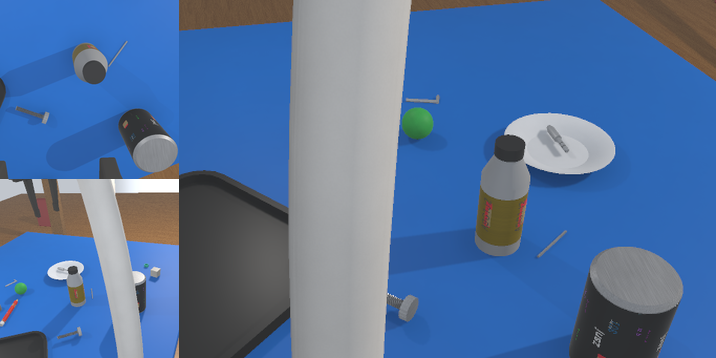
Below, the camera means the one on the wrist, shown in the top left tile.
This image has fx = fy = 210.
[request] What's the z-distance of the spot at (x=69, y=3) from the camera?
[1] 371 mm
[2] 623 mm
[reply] 1
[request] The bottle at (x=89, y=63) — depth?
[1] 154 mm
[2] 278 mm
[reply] 2
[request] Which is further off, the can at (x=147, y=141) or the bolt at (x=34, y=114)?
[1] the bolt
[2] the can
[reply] 1
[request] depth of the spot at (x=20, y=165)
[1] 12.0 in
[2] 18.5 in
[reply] 2
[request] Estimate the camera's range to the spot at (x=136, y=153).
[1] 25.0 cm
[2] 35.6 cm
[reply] 2
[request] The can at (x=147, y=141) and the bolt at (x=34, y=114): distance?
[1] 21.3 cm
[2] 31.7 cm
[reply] 1
